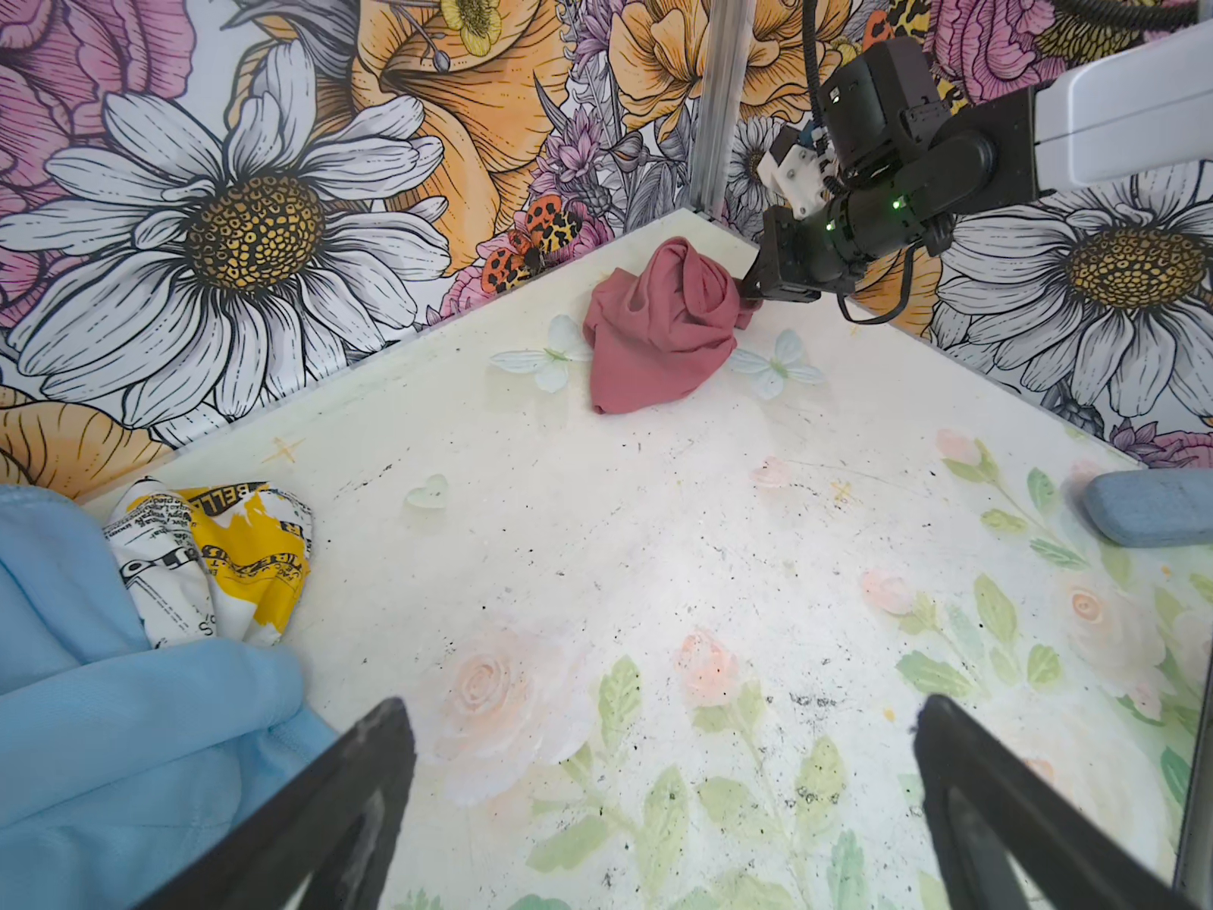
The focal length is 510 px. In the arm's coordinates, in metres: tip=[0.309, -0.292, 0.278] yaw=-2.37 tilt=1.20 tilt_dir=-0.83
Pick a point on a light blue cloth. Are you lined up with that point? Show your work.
Light blue cloth: at (115, 710)
Where the gripper would land, going straight down: (631, 869)
Offset right in the image ~ -0.241 m
Offset up in the image ~ 0.049 m
Image right, in the arm's axes = (cos(yaw), sin(yaw)) = (cos(-2.37), sin(-2.37)) = (-0.717, -0.697)
Image up, in the arm's axes = (-sin(yaw), cos(yaw)) = (0.697, -0.717)
Move = offset right * image right + offset up * image up = -0.241 * (-0.717, -0.697) + 0.049 * (0.697, -0.717) = (0.207, 0.133) m
Goal = tip + move = (0.309, -0.292) + (0.207, 0.133) = (0.516, -0.159) m
Length of the move = sqrt(0.207**2 + 0.133**2) = 0.246 m
Lined up (within 0.02 m)? 0.246 >= 0.02, so no
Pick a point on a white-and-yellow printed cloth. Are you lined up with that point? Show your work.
White-and-yellow printed cloth: at (210, 552)
Where the gripper would land, going straight down: (631, 869)
Offset right in the image ~ -0.268 m
Offset up in the image ~ 0.143 m
Image right, in the arm's axes = (cos(yaw), sin(yaw)) = (cos(-2.37), sin(-2.37)) = (-0.717, -0.697)
Image up, in the arm's axes = (-sin(yaw), cos(yaw)) = (0.697, -0.717)
Move = offset right * image right + offset up * image up = -0.268 * (-0.717, -0.697) + 0.143 * (0.697, -0.717) = (0.292, 0.084) m
Goal = tip + move = (0.309, -0.292) + (0.292, 0.084) = (0.601, -0.208) m
Length of the move = sqrt(0.292**2 + 0.084**2) = 0.304 m
Lined up (within 0.02 m)? 0.304 >= 0.02, so no
